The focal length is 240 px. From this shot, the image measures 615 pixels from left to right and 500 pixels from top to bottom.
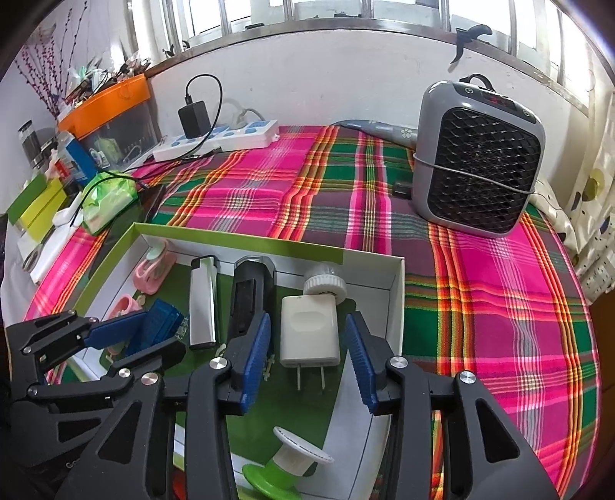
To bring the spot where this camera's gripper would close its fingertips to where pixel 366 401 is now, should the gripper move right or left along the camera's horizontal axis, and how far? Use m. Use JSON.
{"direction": "right", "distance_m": 0.020}

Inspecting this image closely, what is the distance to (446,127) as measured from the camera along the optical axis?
12.9cm

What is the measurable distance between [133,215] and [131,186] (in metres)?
0.058

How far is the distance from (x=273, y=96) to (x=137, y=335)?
0.450 metres

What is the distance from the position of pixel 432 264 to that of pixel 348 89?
1.148 ft

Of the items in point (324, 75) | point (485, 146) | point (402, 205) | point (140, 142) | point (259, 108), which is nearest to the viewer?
point (485, 146)

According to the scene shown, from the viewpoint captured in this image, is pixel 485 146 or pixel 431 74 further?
pixel 431 74

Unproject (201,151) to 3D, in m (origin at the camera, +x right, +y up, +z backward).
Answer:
(-0.182, 0.186, -0.355)

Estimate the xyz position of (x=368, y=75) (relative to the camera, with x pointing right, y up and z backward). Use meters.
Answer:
(0.107, 0.314, -0.308)

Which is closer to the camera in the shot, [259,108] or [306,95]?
[306,95]

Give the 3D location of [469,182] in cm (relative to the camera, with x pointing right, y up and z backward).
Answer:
(13.0, 6.0, -14.7)

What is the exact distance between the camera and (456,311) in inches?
5.53

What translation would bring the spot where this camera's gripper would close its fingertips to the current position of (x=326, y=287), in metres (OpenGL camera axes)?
(0.011, 0.020, -0.007)

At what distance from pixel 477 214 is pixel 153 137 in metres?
0.699

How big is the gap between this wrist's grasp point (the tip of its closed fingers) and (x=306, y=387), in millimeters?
38

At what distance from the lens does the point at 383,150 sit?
306mm

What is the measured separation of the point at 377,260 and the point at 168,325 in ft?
0.478

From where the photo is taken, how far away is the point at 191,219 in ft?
0.767

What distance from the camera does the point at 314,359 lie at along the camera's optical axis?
11.4cm

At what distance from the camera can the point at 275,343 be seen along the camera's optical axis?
0.458 feet

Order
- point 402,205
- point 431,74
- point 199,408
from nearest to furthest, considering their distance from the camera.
point 199,408 → point 402,205 → point 431,74

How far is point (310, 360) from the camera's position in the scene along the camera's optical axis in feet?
0.376

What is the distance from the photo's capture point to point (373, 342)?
0.090m

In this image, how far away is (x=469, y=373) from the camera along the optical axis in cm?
6.4

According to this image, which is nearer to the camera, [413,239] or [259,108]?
[413,239]

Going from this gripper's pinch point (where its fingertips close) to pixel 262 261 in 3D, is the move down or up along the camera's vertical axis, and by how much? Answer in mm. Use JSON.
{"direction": "up", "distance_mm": 34}

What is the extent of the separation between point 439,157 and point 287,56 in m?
0.360
